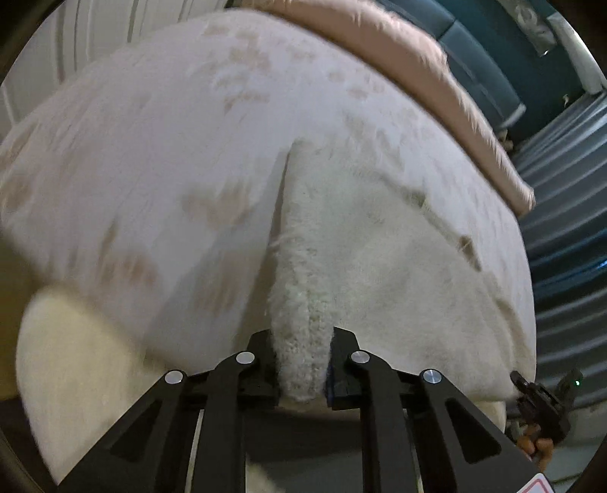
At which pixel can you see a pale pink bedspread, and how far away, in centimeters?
(152, 144), 16.9 centimeters

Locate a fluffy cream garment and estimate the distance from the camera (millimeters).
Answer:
(379,266), 238 millimeters

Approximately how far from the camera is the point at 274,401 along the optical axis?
63mm

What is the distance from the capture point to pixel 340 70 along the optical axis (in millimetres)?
437

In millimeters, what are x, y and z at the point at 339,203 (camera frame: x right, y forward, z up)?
(37, 245, 54)

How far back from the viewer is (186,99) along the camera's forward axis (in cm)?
20.4

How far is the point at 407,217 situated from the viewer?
31.1 centimetres

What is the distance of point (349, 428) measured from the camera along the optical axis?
16.6 centimetres

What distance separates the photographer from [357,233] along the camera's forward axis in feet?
0.792

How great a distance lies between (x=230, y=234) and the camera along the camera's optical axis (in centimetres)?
18.3

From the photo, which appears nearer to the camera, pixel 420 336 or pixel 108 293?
pixel 108 293

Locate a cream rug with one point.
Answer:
(76, 360)

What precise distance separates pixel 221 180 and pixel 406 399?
0.677ft

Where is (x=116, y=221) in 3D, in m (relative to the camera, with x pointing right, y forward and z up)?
(-0.147, 0.138, 0.026)

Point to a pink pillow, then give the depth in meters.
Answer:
[436,76], 0.548 meters

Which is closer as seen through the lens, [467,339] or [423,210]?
[467,339]

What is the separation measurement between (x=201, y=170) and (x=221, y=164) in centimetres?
2.1

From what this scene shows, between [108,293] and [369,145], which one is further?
[369,145]

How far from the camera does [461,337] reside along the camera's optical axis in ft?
0.898

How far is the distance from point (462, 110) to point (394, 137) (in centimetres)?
57.0

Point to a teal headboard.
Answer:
(493, 65)

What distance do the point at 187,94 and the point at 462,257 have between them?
0.507 m
